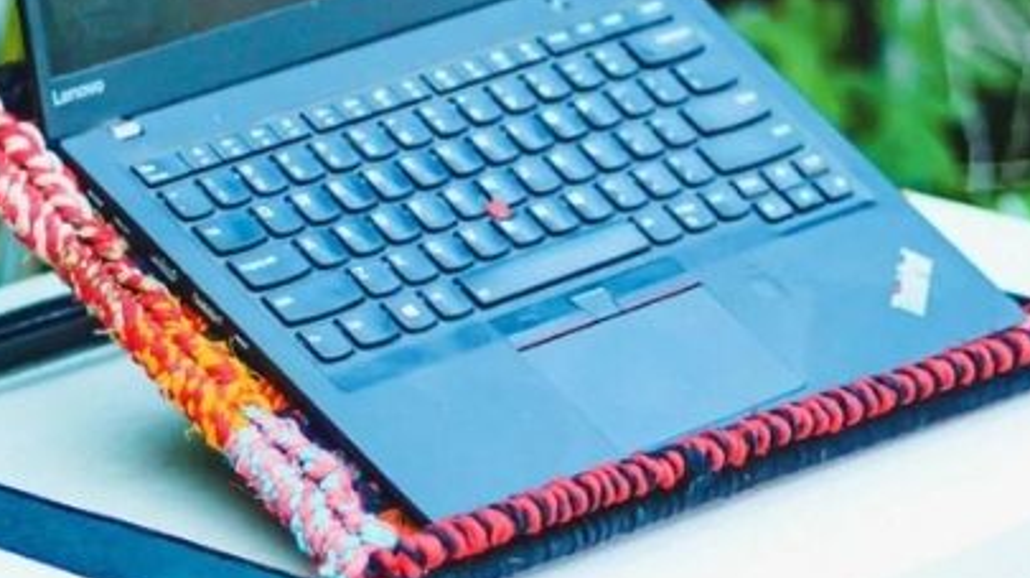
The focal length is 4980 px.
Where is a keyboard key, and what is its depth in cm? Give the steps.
Location: (555, 263)
Edge pixels: (469, 291), (642, 235)
Size in the image = sqrt((642 - 469)^2 + (291 - 235)^2) = 182 px
Real size: about 6.4 cm
Depth = focal length * real size / size in the image = 4980 * 6.4 / 182 = 175.1 cm
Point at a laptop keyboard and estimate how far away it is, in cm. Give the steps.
Location: (494, 176)
Edge pixels: (194, 232), (789, 120)
Size in the image = sqrt((789 - 194)^2 + (232 - 120)^2) = 605 px
Real size: about 21.6 cm
Depth = focal length * real size / size in the image = 4980 * 21.6 / 605 = 177.8 cm
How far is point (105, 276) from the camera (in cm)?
169.9
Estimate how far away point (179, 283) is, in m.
1.694
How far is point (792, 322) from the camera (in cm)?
176.7
